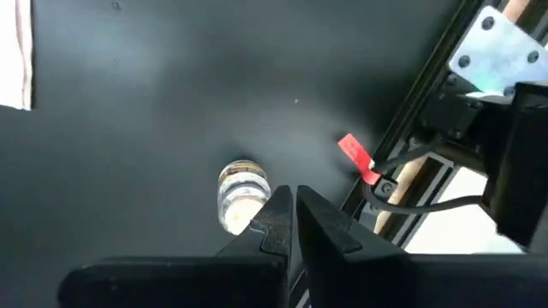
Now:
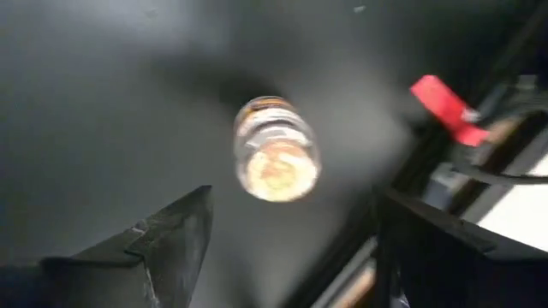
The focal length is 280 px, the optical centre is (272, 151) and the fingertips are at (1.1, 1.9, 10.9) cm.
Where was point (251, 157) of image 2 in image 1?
[227, 208]
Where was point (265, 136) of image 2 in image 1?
[235, 193]
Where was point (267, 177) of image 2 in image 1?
[237, 219]
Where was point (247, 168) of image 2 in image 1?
[225, 214]
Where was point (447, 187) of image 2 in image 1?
[375, 217]
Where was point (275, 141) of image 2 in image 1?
[242, 196]
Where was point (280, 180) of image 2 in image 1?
[246, 221]
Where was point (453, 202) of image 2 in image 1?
[383, 228]
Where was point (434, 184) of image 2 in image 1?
[364, 214]
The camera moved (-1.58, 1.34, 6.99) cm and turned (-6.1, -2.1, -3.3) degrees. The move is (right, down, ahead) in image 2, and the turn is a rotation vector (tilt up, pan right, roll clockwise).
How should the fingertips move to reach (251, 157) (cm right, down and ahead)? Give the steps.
Match in image 1: (227, 208)
Lens distortion: small
Without the rotation = (227, 208) rotated by (6.1, 2.1, 3.3) degrees = (236, 175)
Shift in y = 175 - 157 = 18 px
Pixels from centre = 175 - 151 = 24 px
Depth = (focal length × move down - pixels from centre × move ahead) / shift = (280 × 1.34 - 24 × 6.99) / 18 = (375.2 - 167.76) / 18 = 207.44 / 18 = 11.5 cm
Right of the camera = (x - centre x) × depth / focal length = (251 - 272) × 11.5 / 280 = -0.9 cm
Down from the camera = (y - centre y) × depth / focal length = (157 - 151) × 11.5 / 280 = 0.2 cm
From the fingertips = (right, down, depth) - fingertips = (-0.9, 0.2, 11.5) - (1.1, 1.9, 10.9) = (-2.0, -1.7, 0.6) cm
Between the fingers? maybe
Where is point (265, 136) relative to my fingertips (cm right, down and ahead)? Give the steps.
Match in image 1: (235, 193)
Lens distortion: small
Without the rotation = (235, 193) rotated by (6.1, 2.1, 3.3) degrees = (244, 161)
Shift in y = 161 - 136 = 25 px
Pixels from centre = 161 - 151 = 10 px
Depth = (focal length × move down - pixels from centre × move ahead) / shift = (280 × 1.34 - 10 × 6.99) / 25 = (375.2 - 69.9) / 25 = 305.3 / 25 = 12.2 cm
Right of the camera = (x - centre x) × depth / focal length = (265 - 272) × 12.2 / 280 = -0.3 cm
Down from the camera = (y - centre y) × depth / focal length = (136 - 151) × 12.2 / 280 = -0.7 cm
From the fingertips = (right, down, depth) - fingertips = (-0.3, -0.7, 12.2) - (1.1, 1.9, 10.9) = (-1.4, -2.6, 1.3) cm
Between the fingers? no
